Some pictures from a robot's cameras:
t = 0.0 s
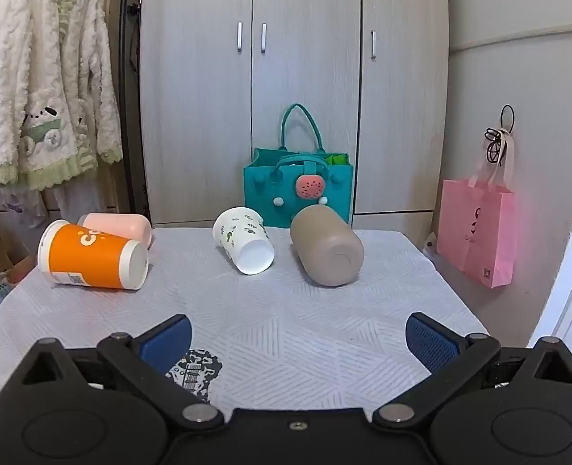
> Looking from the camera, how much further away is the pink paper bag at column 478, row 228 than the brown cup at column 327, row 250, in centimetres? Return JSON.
{"result_cm": 44.2}
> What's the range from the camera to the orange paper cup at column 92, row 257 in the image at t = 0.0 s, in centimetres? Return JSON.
{"result_cm": 34.5}
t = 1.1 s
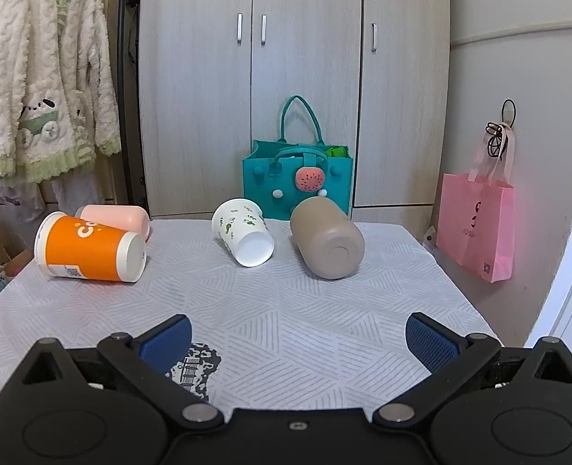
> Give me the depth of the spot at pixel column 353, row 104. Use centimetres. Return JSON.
{"result_cm": 101.0}
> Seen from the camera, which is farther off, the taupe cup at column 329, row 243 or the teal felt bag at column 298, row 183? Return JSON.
{"result": "teal felt bag"}
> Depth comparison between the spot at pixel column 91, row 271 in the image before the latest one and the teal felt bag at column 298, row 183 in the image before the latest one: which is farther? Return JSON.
{"result": "teal felt bag at column 298, row 183 in the image before the latest one"}
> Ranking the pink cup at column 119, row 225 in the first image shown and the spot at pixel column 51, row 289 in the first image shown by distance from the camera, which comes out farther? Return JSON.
{"result": "pink cup at column 119, row 225 in the first image shown"}
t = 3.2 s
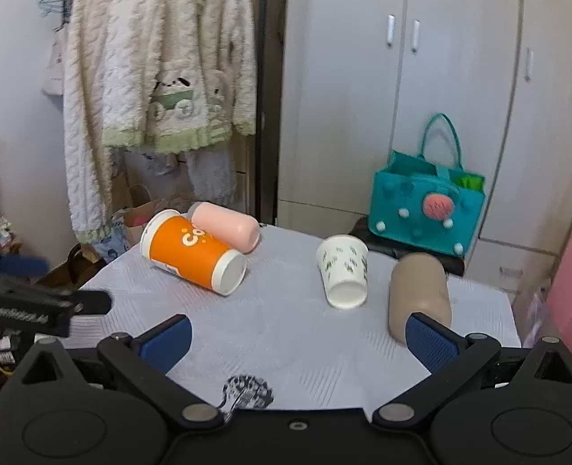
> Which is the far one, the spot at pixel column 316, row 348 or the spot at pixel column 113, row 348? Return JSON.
{"result": "spot at pixel column 316, row 348"}
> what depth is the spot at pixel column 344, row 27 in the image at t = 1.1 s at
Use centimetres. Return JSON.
{"result_cm": 90.0}
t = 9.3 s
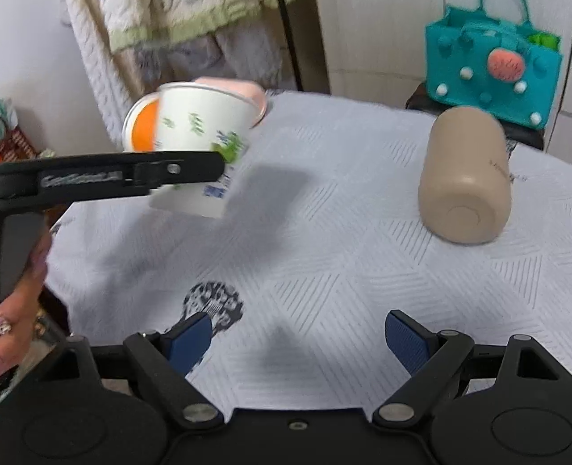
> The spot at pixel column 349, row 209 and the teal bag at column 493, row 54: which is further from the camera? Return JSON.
{"result": "teal bag at column 493, row 54"}
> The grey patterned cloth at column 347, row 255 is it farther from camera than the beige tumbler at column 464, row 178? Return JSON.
{"result": true}
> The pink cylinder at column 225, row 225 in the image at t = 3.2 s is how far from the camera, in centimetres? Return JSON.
{"result_cm": 50.1}
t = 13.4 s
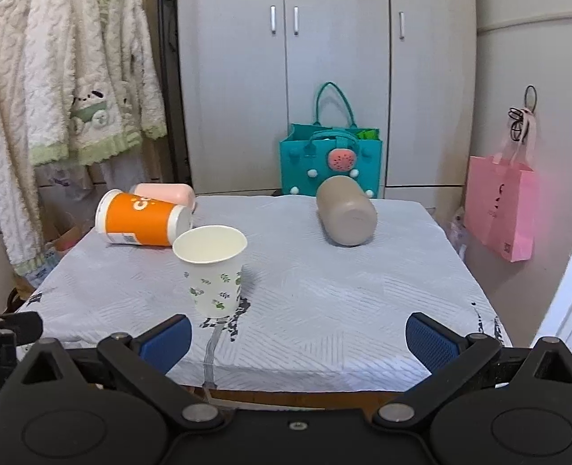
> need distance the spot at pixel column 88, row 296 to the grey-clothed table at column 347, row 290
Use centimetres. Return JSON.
{"result_cm": 32.2}
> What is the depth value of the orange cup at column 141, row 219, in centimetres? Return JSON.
{"result_cm": 44.3}
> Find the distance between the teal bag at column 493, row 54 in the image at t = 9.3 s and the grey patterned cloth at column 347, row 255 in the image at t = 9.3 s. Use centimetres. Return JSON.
{"result_cm": 54.4}
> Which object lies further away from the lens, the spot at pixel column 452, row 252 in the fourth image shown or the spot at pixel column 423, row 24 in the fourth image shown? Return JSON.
{"result": "spot at pixel column 423, row 24 in the fourth image shown"}
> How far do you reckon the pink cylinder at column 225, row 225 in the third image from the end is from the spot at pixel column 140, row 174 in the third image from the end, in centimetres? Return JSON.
{"result_cm": 113.8}
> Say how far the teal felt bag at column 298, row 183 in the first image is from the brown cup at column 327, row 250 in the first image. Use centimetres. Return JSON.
{"result_cm": 49.8}
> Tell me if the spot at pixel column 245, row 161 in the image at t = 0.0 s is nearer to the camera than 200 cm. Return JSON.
{"result": true}
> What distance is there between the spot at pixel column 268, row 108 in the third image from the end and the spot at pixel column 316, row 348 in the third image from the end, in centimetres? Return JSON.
{"result_cm": 99.1}
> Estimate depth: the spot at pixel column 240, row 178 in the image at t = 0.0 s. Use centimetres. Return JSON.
{"result_cm": 105.6}
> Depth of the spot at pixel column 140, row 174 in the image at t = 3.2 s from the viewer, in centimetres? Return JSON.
{"result_cm": 143.8}
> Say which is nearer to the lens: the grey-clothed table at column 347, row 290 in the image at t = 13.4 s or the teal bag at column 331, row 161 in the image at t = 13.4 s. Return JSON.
{"result": "grey-clothed table"}
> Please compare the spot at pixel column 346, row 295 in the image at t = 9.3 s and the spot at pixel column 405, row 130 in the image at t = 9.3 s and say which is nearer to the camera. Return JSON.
{"result": "spot at pixel column 346, row 295 in the image at t = 9.3 s"}
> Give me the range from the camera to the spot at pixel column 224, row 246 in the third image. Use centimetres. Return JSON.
{"result_cm": 42.0}
